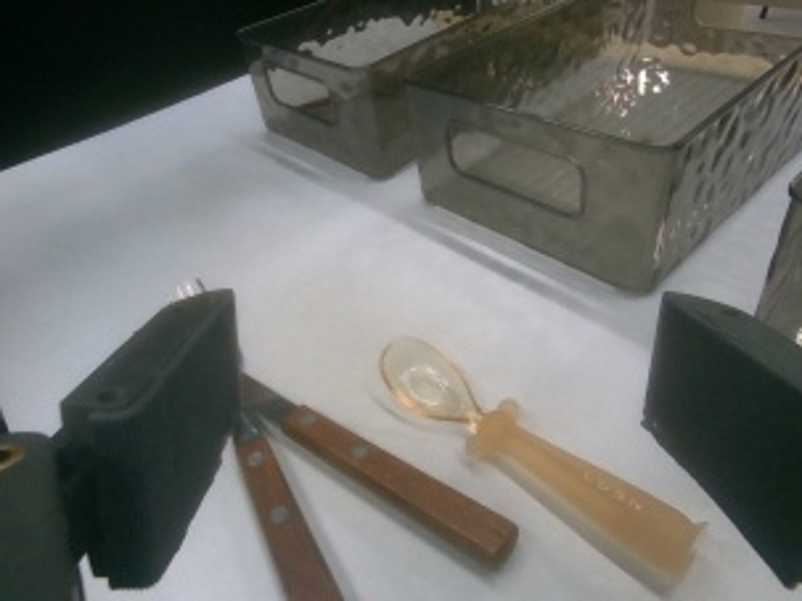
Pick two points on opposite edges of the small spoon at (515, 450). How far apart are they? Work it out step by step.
Actual size ≈ 13.5 cm
Edges: (383, 363), (690, 565)
Size in the image = sqrt((690 - 383)^2 + (565 - 363)^2) = 367 px
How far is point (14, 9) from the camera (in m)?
0.986
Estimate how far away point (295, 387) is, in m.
0.255
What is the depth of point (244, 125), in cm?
48.5
